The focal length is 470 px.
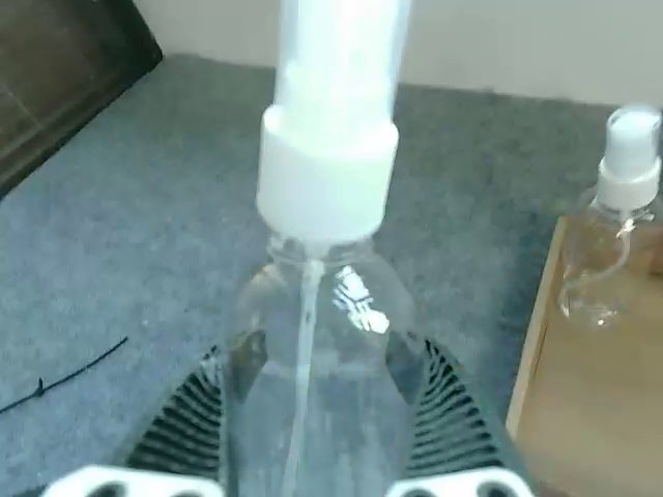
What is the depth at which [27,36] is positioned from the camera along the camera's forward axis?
55.7 centimetres

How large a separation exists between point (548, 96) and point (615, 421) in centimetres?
27.6

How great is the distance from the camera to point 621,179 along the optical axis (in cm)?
19.1

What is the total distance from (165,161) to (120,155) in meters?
0.069

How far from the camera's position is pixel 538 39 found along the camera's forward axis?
0.373 metres

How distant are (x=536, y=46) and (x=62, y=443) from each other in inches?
18.21

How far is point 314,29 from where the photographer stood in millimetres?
64

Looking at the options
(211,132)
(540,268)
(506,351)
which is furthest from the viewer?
(211,132)

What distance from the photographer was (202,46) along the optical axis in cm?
61.1

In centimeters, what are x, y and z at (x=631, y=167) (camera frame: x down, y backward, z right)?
(-3.2, -18.6, 11.4)

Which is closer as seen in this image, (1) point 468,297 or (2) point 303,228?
(2) point 303,228

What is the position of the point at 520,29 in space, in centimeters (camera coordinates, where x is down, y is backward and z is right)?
(-17.5, -37.4, 14.1)

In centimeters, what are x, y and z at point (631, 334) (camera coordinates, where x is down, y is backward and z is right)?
(4.9, -26.7, 16.4)

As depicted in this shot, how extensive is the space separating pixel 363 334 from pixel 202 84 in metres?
0.572

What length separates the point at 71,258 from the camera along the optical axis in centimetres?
44.2

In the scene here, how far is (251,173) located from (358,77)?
1.303 ft

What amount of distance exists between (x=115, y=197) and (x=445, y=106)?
34.4 cm

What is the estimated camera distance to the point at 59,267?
438mm

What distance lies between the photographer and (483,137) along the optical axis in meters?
0.397

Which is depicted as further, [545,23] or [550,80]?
[550,80]

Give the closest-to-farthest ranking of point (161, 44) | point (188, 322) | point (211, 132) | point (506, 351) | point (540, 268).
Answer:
point (506, 351), point (540, 268), point (188, 322), point (211, 132), point (161, 44)

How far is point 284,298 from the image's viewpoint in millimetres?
86

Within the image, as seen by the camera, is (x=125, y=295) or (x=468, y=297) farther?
(x=125, y=295)
